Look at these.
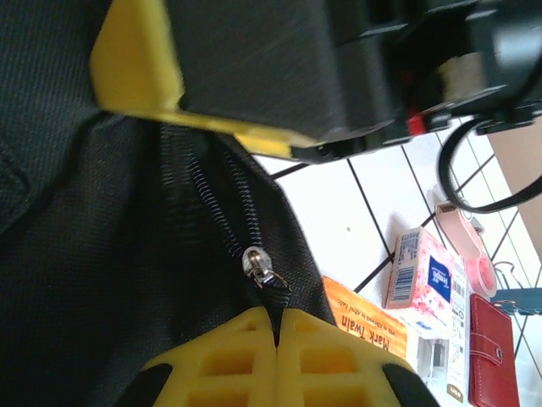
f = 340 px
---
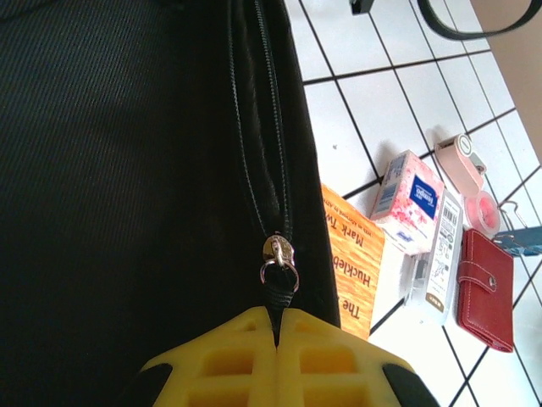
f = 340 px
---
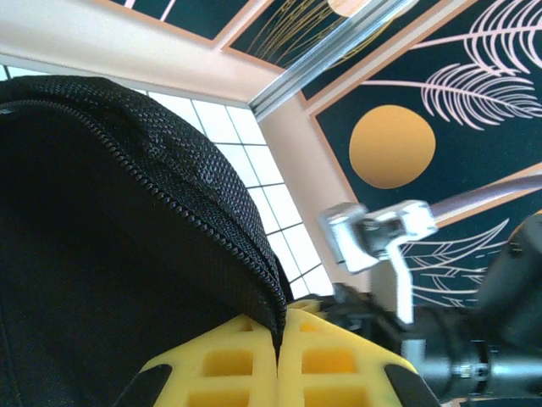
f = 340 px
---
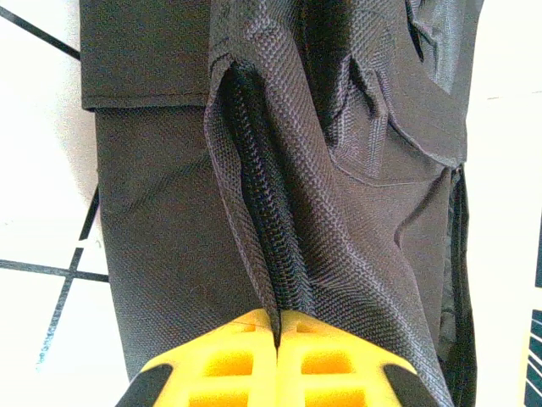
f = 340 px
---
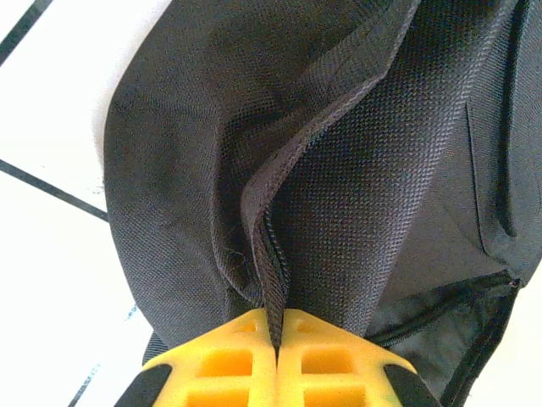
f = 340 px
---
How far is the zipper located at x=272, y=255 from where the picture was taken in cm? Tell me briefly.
8.6 centimetres from the camera.
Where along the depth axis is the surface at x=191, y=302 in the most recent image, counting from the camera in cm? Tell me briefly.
Around 13.4 centimetres.
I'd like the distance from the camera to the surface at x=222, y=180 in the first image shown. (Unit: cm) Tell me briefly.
The surface at x=222, y=180 in the first image shown sits about 12.3 centimetres away.
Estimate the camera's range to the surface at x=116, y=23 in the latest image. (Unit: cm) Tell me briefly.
Around 13.4 centimetres.
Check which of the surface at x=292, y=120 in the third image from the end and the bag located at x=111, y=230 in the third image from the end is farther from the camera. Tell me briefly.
The surface at x=292, y=120 in the third image from the end, by depth.
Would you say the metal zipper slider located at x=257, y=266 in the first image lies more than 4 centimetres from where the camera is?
Yes.
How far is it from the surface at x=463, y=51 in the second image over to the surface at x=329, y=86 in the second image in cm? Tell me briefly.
30.3 centimetres or so.
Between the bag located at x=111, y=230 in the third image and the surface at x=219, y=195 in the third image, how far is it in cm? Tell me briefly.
It's about 4.9 centimetres.
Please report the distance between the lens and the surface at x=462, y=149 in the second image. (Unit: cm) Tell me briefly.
I'd estimate 34.5 centimetres.
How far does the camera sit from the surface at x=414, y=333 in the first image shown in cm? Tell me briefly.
27.3 centimetres from the camera.
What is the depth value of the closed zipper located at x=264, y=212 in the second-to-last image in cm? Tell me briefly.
Approximately 8.7 centimetres.
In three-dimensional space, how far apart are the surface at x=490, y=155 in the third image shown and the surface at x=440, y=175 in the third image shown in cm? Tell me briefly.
About 9.2 centimetres, straight-line.
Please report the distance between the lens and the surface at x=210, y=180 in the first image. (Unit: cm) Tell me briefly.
Roughly 12.5 centimetres.
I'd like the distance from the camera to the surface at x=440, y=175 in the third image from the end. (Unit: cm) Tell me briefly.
The depth is 67.1 centimetres.
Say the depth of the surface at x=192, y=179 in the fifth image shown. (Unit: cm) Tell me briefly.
The camera is 12.6 centimetres from the surface at x=192, y=179 in the fifth image shown.
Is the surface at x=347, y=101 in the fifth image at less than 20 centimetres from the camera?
Yes.
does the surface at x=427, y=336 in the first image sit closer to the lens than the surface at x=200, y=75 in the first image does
No.
